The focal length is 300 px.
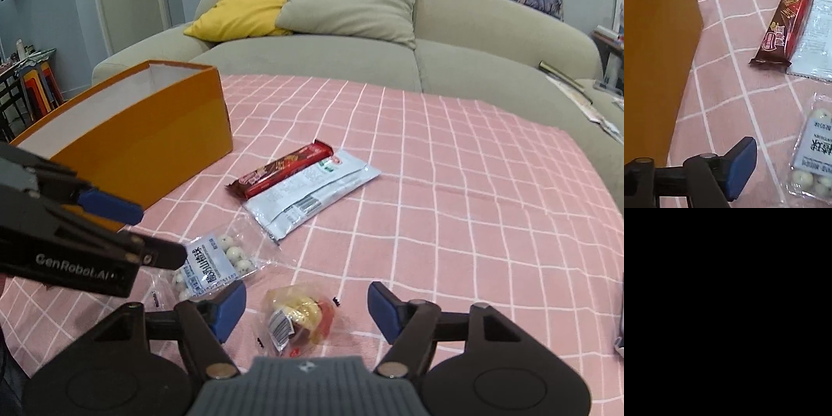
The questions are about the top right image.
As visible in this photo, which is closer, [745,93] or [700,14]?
[745,93]

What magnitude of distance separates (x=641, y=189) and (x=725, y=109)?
16.3 cm

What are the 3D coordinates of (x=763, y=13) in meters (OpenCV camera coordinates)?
(0.034, -0.091, 0.288)

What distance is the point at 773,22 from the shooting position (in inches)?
10.41

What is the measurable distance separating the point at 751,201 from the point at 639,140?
0.088 meters

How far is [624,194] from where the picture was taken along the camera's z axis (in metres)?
0.092

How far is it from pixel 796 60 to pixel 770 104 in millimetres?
46

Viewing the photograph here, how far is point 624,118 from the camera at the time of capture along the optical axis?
0.177 metres

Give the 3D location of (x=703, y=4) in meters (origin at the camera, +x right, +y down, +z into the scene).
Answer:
(-0.030, -0.107, 0.313)

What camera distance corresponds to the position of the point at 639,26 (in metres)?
0.185

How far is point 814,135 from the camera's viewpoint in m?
0.199

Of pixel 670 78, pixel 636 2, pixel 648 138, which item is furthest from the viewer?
pixel 670 78

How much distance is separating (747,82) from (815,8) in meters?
0.101

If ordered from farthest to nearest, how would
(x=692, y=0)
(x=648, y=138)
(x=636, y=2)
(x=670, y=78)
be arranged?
(x=692, y=0)
(x=670, y=78)
(x=648, y=138)
(x=636, y=2)

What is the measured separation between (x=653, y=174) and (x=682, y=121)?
0.153 metres

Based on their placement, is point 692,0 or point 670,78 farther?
point 692,0

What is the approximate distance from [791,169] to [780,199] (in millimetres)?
23

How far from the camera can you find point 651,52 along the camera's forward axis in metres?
0.204

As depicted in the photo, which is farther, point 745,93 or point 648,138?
point 745,93

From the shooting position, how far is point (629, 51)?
178mm

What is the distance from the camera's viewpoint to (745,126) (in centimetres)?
23.3

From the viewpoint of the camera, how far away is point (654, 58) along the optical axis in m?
0.209

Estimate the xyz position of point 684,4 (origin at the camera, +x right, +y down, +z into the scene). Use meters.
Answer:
(-0.041, -0.084, 0.247)
